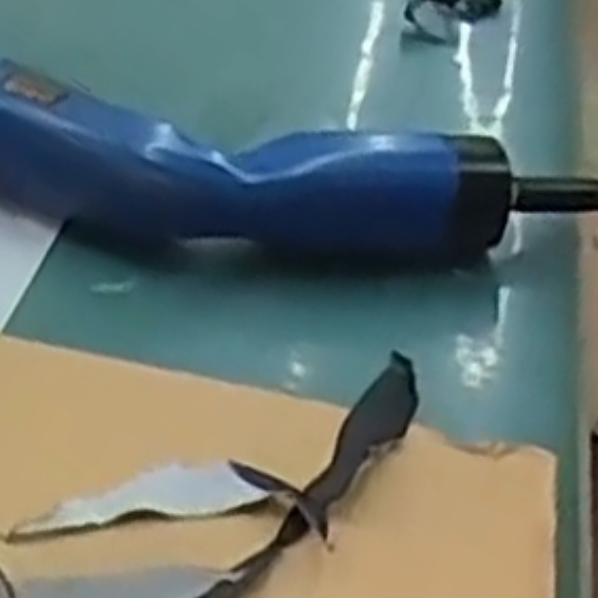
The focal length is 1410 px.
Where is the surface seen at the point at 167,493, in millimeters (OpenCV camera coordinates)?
(-37, 54, 400)

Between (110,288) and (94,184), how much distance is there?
3.7 cm

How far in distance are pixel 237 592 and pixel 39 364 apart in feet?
0.335

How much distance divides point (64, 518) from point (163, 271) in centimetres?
13.1

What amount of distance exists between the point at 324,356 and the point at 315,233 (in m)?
0.044

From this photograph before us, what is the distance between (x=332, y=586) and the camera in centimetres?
38.6

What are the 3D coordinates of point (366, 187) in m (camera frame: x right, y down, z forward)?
(0.023, -0.039, 0.489)

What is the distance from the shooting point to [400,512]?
0.409 meters

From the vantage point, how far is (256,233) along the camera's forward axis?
0.493 meters

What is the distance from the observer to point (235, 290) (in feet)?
1.642

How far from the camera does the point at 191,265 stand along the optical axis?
1.640 ft

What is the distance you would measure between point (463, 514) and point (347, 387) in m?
0.103

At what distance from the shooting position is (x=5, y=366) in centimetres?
43.0

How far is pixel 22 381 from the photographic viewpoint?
43.1cm

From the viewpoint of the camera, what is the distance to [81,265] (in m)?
0.497

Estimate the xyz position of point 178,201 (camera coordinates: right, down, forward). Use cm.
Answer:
(-4.2, -3.4, 48.7)

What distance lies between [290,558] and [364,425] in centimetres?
5.1

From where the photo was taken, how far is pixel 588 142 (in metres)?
0.948
